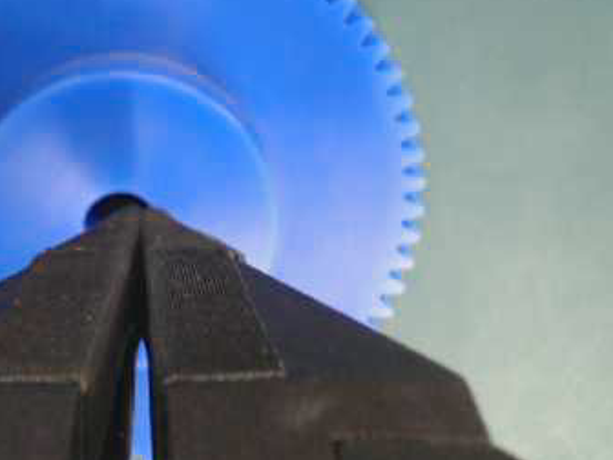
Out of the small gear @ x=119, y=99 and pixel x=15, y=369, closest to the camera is pixel x=15, y=369.
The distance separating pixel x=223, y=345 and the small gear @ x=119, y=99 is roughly 8.5 cm.
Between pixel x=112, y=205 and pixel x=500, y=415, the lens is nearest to pixel x=112, y=205.
